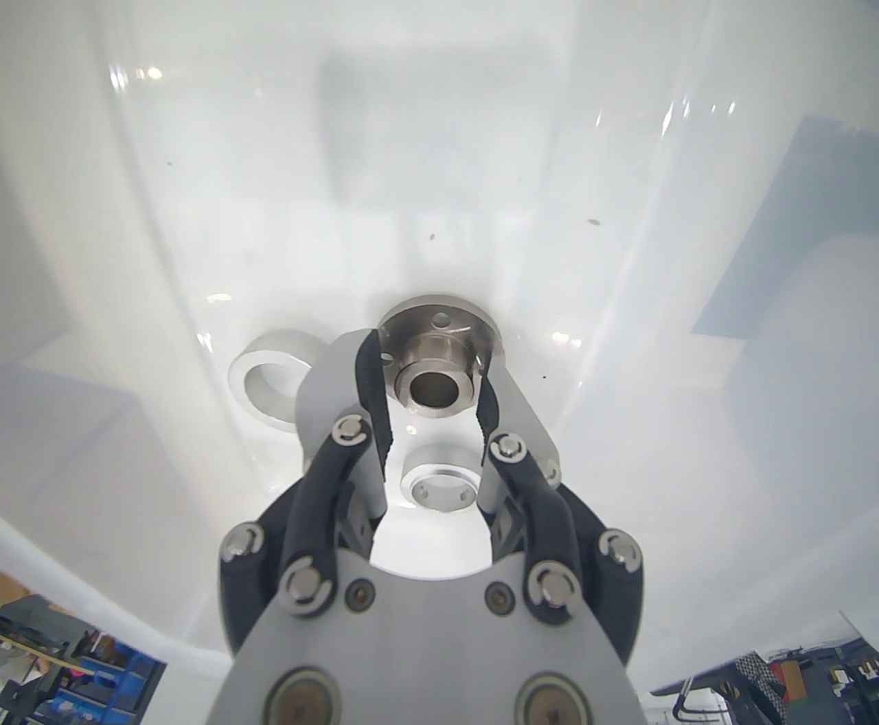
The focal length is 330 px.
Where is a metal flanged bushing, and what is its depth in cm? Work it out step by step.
Location: (437, 343)
Edge pixels: (434, 296), (450, 415)
Size in the image = sqrt((450 - 434)**2 + (415 - 296)**2) = 120 px
Real size ~ 4.9 cm
Depth = focal length * real size / size in the image = 330 * 4.9 / 120 = 13.5 cm
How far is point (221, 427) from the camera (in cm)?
18.8
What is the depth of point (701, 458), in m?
0.171
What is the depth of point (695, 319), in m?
0.121
